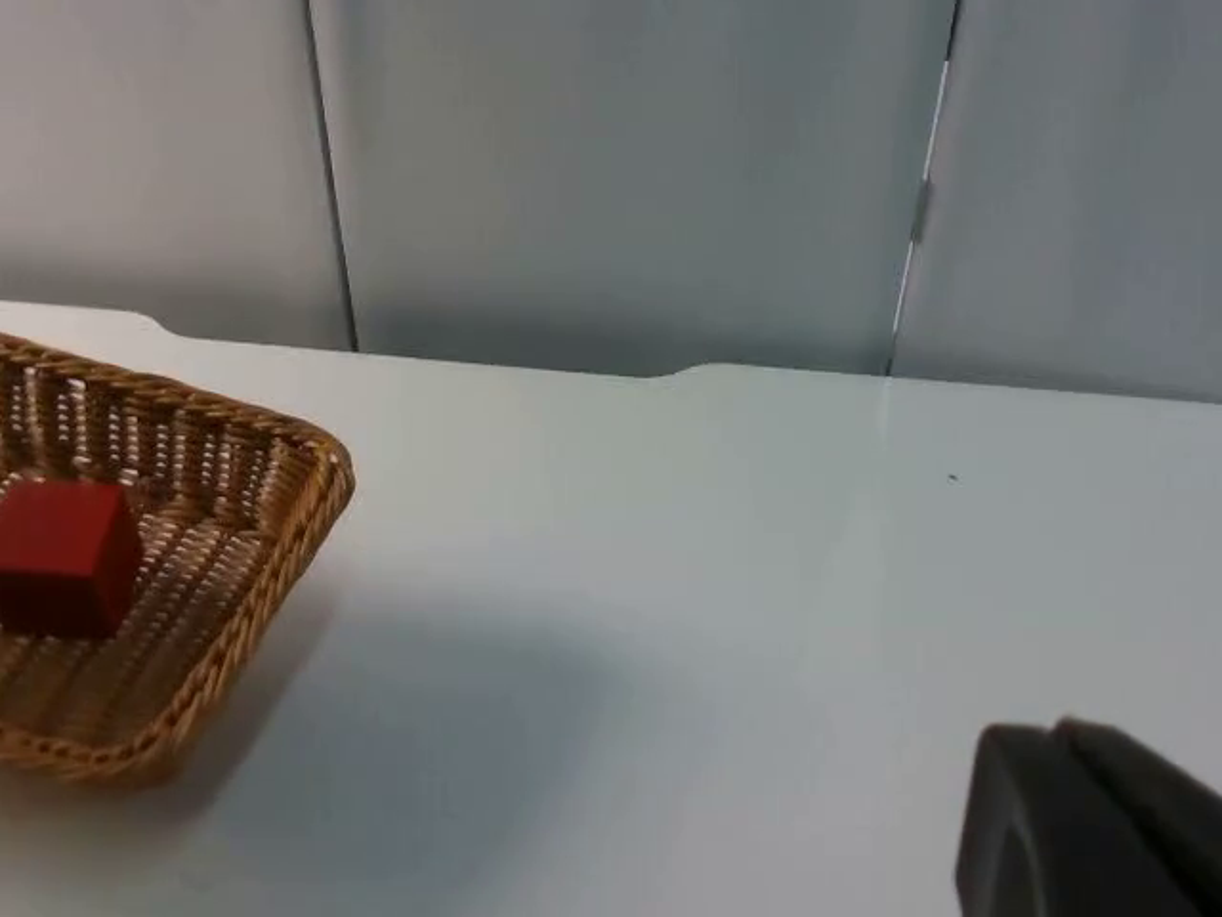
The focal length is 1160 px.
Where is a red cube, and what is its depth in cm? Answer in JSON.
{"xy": [69, 539], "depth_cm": 53.6}
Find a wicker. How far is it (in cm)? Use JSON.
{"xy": [239, 491], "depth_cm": 58.7}
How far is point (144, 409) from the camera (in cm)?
57.8
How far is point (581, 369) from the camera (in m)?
0.887
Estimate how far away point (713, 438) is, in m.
0.753
